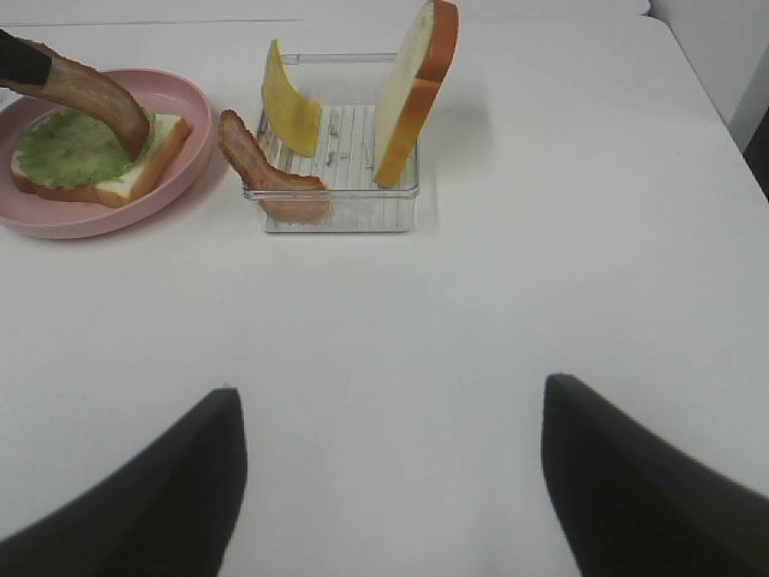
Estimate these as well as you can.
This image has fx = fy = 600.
**After a left-right flip of the image, is the crust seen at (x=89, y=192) to the left or right of the bacon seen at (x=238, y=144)?**
right

**Would nudging the bacon rightward in the camera's view give it more room from the crust?**
yes

